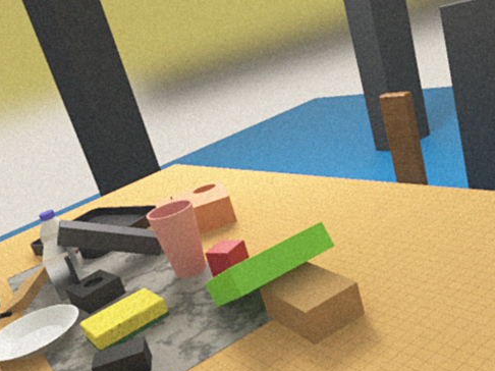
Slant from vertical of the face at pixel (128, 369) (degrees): 0 degrees
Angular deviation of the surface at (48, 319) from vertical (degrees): 58 degrees
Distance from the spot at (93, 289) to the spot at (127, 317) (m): 0.148 meters
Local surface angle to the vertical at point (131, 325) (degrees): 0 degrees
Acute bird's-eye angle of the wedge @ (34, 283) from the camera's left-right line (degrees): 87 degrees
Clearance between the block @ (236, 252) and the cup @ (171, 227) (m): 0.036 meters
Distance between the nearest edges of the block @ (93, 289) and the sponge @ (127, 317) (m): 0.074 meters
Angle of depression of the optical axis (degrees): 16 degrees
